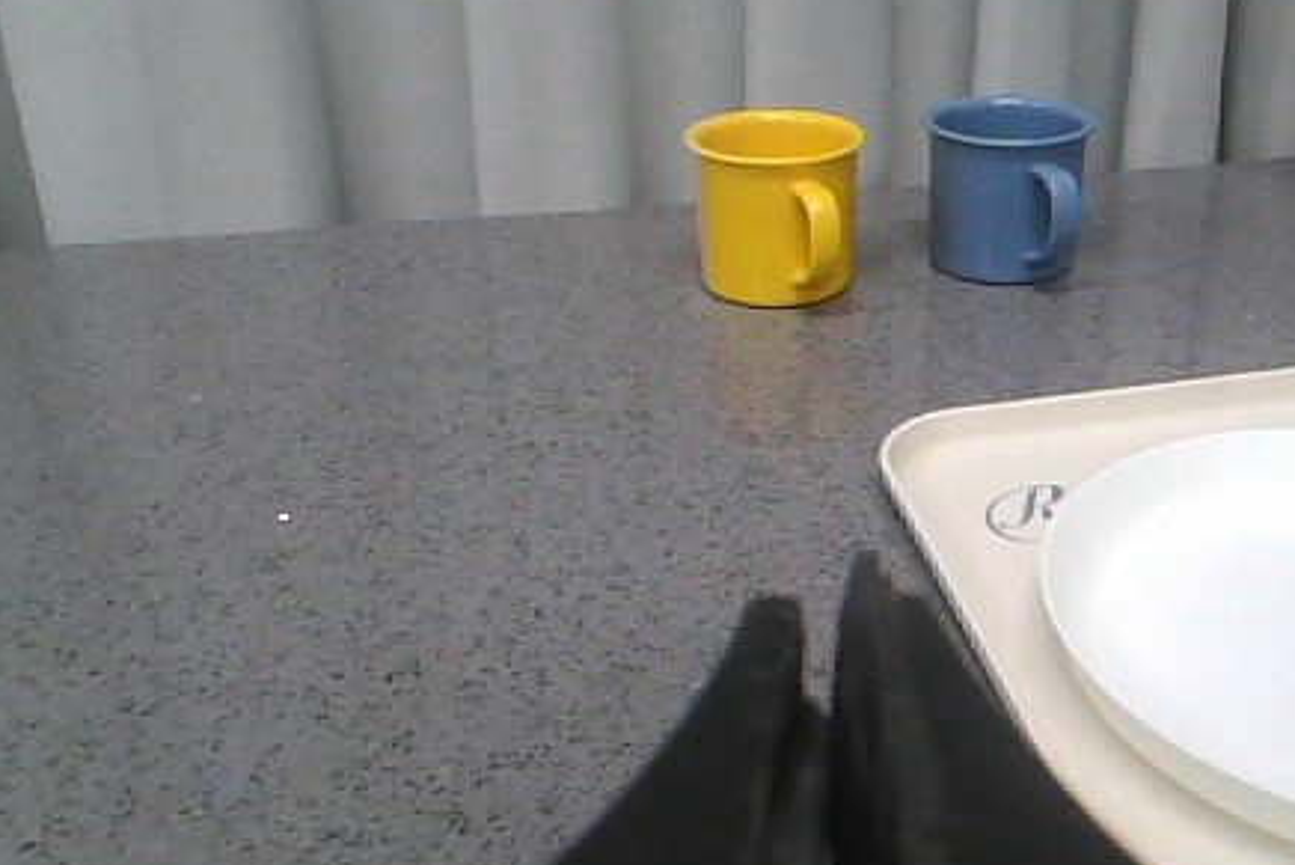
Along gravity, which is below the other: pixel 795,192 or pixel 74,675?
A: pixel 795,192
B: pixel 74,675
B
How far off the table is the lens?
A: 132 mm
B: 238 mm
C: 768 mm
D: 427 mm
B
